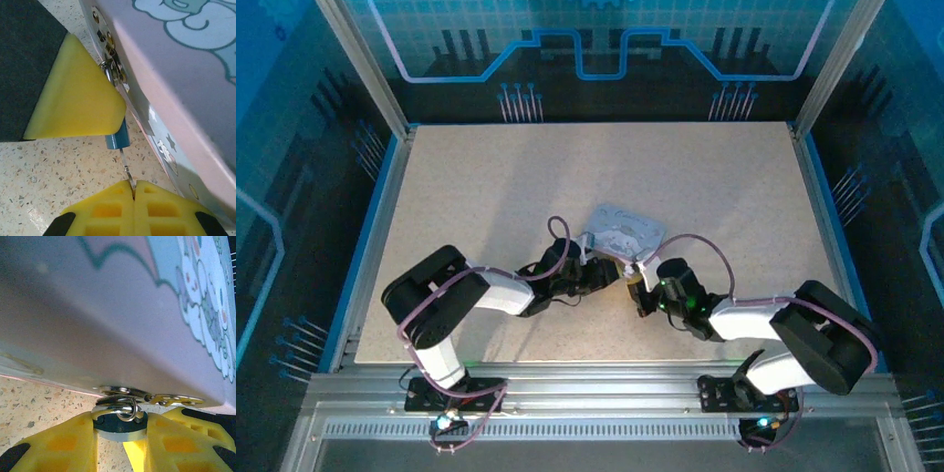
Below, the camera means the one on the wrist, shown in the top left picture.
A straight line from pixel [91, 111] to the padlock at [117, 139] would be 2 cm long.
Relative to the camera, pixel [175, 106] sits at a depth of 5 cm.
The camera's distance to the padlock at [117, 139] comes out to 8 cm.
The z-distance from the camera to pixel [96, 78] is 7 cm.
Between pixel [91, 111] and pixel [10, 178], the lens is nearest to pixel [91, 111].
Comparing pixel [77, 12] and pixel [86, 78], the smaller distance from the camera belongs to pixel [86, 78].
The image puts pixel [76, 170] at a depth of 13 cm.
